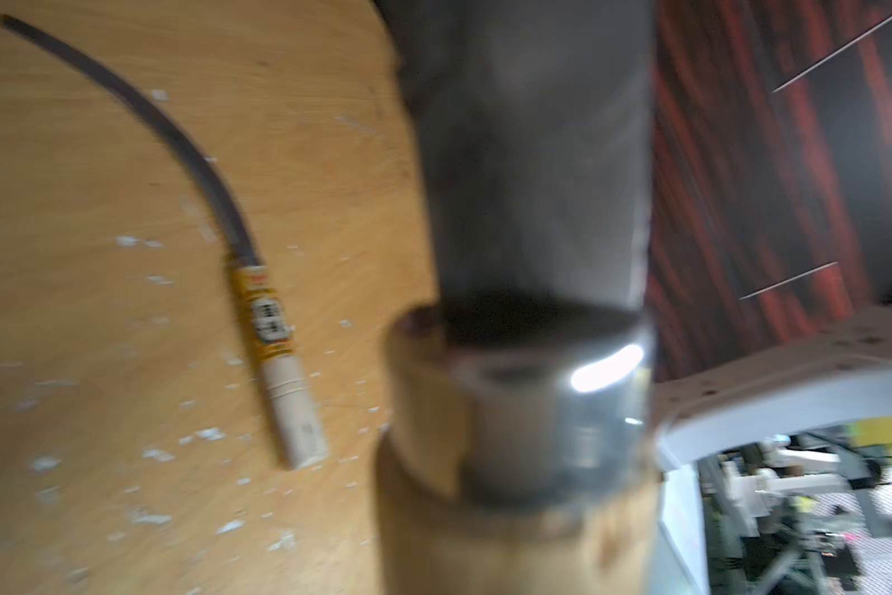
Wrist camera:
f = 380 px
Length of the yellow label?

5.9cm.

